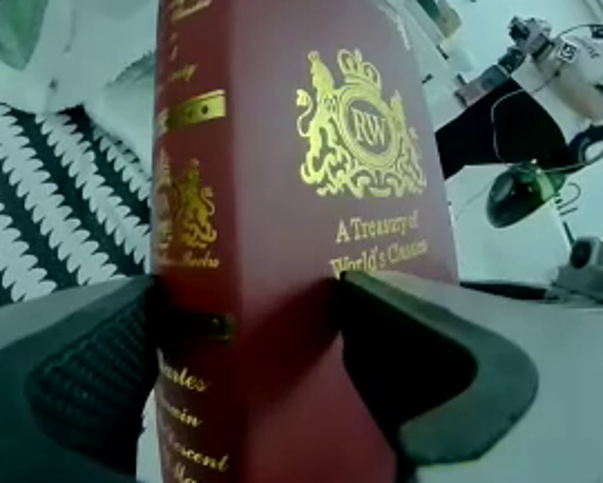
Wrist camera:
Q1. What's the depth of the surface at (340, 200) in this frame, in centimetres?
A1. From the lens, the surface at (340, 200) is about 10.7 cm away.

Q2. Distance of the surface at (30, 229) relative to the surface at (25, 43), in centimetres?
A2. The estimated distance from the surface at (30, 229) to the surface at (25, 43) is 22.9 cm.

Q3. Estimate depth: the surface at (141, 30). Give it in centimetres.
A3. The distance from the camera to the surface at (141, 30) is 29.4 cm.

